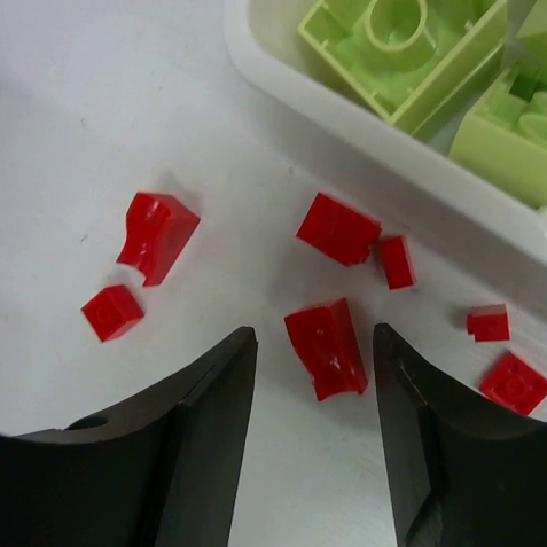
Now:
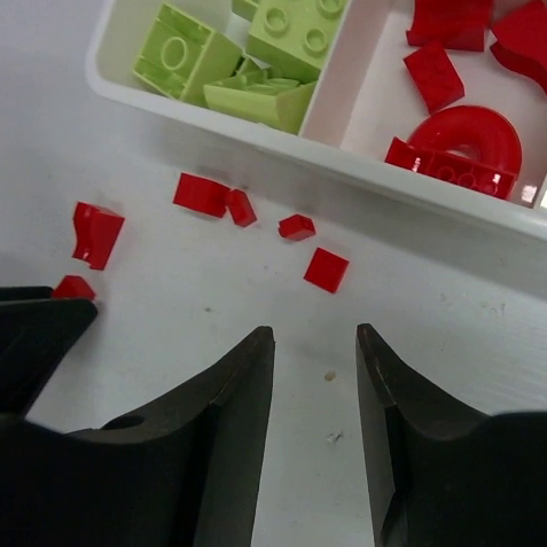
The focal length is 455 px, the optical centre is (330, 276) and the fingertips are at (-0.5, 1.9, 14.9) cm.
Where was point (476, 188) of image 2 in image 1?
out of view
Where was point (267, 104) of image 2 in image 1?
out of view
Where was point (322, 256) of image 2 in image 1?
[512, 364]
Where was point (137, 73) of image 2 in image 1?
[309, 37]
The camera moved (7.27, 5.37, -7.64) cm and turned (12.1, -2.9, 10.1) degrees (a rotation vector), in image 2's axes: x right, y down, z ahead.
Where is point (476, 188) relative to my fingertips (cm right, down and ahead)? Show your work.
Same point in image 1: out of view, so can't triangulate
Depth ≈ 16.4 cm
Right of the camera = (x − centre x) × depth / focal length = (476 − 330) × 16.4 / 455 = 5.3 cm
Down from the camera = (y − centre y) × depth / focal length = (188 − 276) × 16.4 / 455 = -3.2 cm
From the fingertips = (right, down, depth) − fingertips = (5.3, -3.2, 16.4) − (-0.5, 1.9, 14.9) = (5.8, -5.1, 1.5) cm
If I closed now, would that point be between the fingertips? no
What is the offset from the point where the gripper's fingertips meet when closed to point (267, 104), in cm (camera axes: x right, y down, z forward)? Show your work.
Same point in image 1: out of view, so can't triangulate
Depth ≈ 15.9 cm
Right of the camera = (x − centre x) × depth / focal length = (267 − 330) × 15.9 / 455 = -2.2 cm
Down from the camera = (y − centre y) × depth / focal length = (104 − 276) × 15.9 / 455 = -6.0 cm
From the fingertips = (right, down, depth) − fingertips = (-2.2, -6.0, 15.9) − (-0.5, 1.9, 14.9) = (-1.7, -7.9, 1.0) cm
If I closed now, would that point be between the fingertips? no
